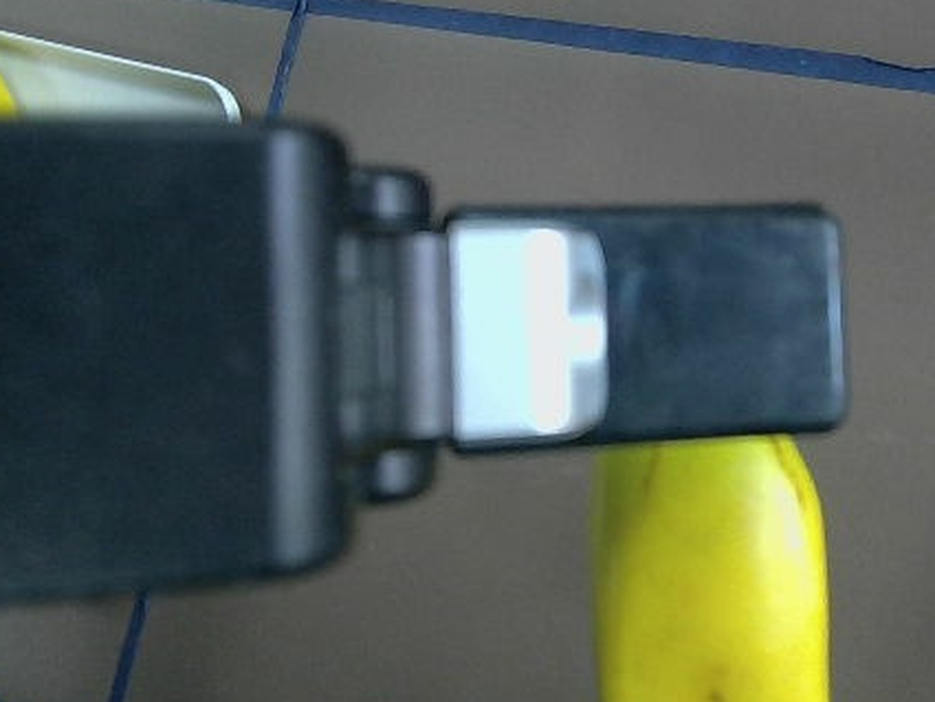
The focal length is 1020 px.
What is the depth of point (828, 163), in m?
0.357
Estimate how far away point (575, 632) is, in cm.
38.0
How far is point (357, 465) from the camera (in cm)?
8.2
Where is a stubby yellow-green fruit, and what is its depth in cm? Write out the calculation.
Location: (707, 527)
Edges: (596, 621), (827, 615)
Apparent span = √((827 − 596)² + (621 − 615)²) = 231 px
Physical span ≈ 3.0 cm
Depth = focal length × physical span ÷ apparent span = 1020 × 3.0 ÷ 231 = 13.2 cm
